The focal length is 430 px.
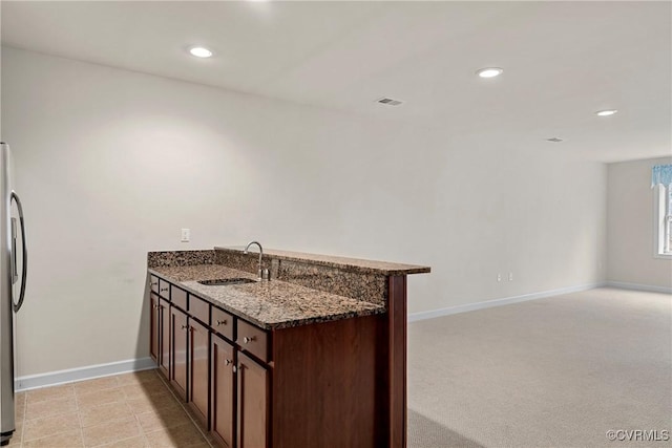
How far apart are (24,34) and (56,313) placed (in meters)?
2.03

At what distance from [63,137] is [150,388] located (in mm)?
2049

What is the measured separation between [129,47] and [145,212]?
1.31 meters

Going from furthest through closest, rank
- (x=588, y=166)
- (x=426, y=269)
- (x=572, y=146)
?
(x=588, y=166), (x=572, y=146), (x=426, y=269)

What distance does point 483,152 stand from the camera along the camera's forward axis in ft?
20.1

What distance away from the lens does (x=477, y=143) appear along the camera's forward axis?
6.04 meters

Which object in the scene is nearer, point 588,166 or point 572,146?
point 572,146

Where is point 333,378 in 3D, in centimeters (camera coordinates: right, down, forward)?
(-1, 69, 191)

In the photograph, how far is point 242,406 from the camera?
1958 millimetres

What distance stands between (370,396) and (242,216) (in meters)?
2.53

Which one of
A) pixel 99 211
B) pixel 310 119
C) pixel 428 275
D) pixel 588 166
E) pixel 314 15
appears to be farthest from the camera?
pixel 588 166

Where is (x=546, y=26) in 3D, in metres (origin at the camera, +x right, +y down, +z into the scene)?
(1.34, -1.25, 2.70)

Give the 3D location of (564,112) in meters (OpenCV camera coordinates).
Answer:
(2.53, -1.23, 4.70)

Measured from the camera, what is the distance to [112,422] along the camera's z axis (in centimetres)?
269

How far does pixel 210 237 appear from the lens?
397 cm

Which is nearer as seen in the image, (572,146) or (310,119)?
(310,119)

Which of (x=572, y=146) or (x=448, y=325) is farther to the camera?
(x=572, y=146)

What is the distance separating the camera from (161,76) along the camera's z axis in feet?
12.1

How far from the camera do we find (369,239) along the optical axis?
503 centimetres

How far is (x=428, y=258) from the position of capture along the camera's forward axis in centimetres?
558

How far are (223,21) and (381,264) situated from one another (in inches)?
71.8

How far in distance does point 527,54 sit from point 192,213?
9.96 ft

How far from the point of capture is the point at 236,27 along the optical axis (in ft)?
9.07
